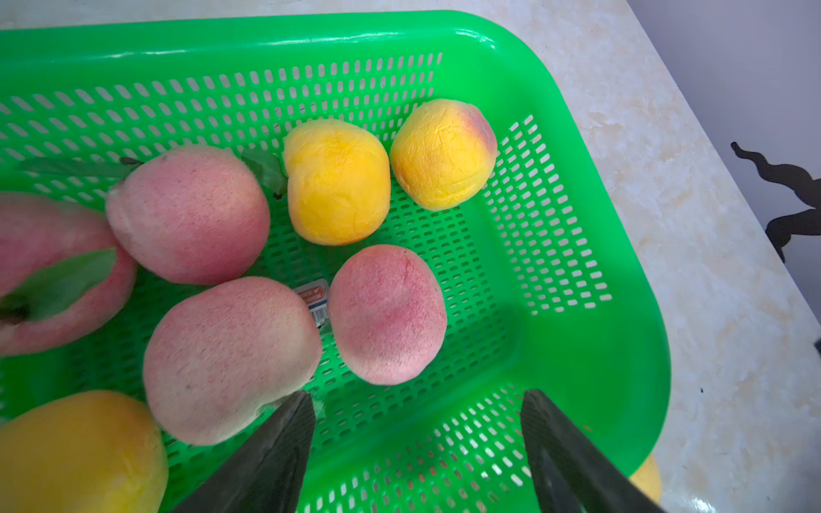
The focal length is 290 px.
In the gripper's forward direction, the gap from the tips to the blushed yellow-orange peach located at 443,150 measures 13 centimetres.
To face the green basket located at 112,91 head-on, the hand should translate 14 centimetres to the left and 9 centimetres up.
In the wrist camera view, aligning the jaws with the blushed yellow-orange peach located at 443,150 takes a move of 2 centimetres to the right and 6 centimetres up.
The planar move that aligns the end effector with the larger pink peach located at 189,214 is 11 centimetres to the left and 4 centimetres up.
